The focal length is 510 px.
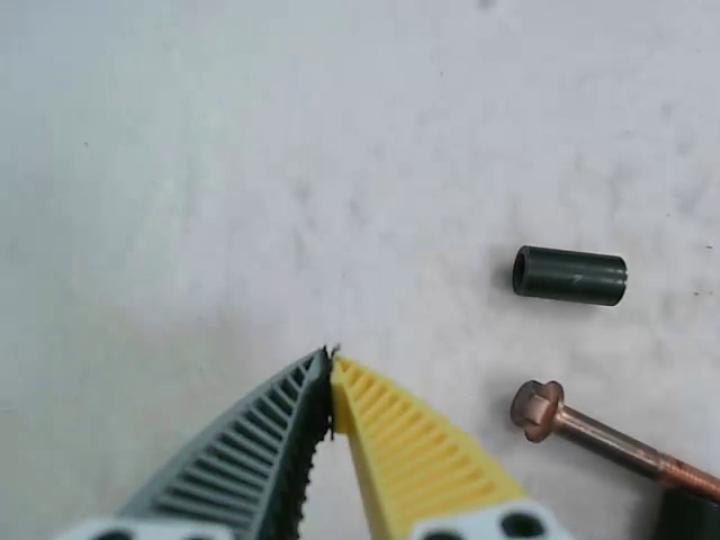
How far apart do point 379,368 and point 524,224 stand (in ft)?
0.25

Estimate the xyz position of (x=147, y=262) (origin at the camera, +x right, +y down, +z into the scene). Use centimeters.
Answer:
(-8.2, -0.4, 19.4)

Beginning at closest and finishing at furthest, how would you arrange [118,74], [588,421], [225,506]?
[225,506] < [588,421] < [118,74]

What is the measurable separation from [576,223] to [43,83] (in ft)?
0.77

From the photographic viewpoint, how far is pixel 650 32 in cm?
21.9

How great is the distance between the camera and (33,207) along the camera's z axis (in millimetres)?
204

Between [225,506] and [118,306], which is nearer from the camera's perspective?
[225,506]

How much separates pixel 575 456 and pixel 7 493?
18.8 cm

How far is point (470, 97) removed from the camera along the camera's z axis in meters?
0.21

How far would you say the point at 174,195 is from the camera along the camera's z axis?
0.20 metres

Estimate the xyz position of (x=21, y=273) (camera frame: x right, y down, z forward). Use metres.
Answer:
(-0.130, 0.000, 0.194)

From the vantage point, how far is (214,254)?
0.636ft

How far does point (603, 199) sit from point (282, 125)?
0.429 ft

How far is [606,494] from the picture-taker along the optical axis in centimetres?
16.4

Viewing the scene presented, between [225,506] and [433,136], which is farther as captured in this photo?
[433,136]

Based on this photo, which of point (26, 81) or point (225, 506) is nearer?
point (225, 506)

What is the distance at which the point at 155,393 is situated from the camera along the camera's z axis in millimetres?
177

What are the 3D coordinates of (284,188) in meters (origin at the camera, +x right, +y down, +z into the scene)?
(-0.031, -0.034, 0.202)

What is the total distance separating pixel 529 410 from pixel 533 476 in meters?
0.02

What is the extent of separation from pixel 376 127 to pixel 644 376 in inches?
5.34

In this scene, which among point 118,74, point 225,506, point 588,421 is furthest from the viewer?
point 118,74

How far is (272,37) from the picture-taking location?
9.03 inches

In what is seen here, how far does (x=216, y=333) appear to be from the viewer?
0.18m
